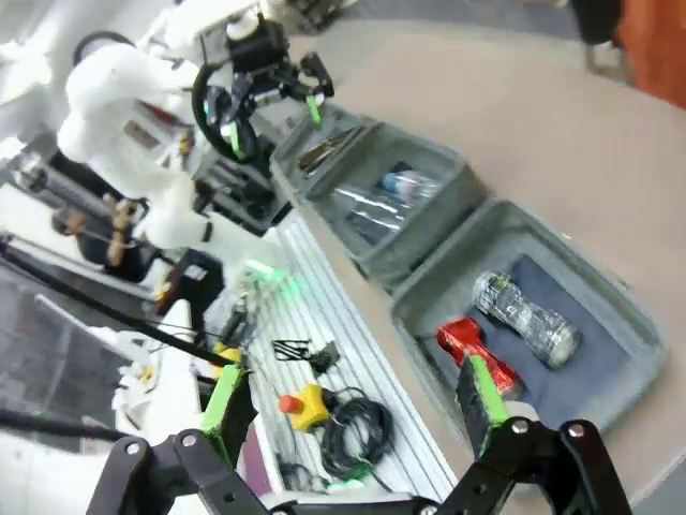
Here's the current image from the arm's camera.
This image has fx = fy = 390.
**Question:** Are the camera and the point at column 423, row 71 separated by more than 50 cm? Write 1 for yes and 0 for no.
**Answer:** 1

